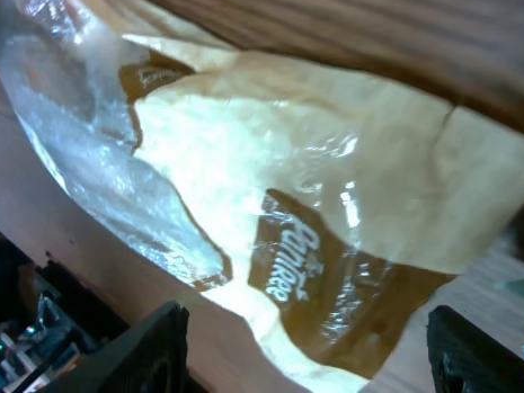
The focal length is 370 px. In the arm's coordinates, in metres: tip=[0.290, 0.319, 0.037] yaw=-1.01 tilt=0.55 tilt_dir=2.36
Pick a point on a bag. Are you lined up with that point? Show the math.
Bag: at (316, 190)
Going straight down, the gripper lands at: (337, 293)
Error right in the image ≈ -0.010 m
Error up in the image ≈ 0.029 m
Image right, in the arm's axes = (cos(yaw), sin(yaw)) = (cos(-1.01), sin(-1.01)) = (0.532, -0.847)
Image up, in the arm's axes = (-sin(yaw), cos(yaw)) = (0.847, 0.532)
Move = error right × image right + error up × image up = -0.010 × (0.532, -0.847) + 0.029 × (0.847, 0.532) = (0.019, 0.024) m
Goal = tip + move = (0.290, 0.319) + (0.019, 0.024) = (0.309, 0.343) m
Distance to move = √(0.019² + 0.024²) = 0.031 m
Lined up (within 0.02 m)? 0.031 ≥ 0.02, so no
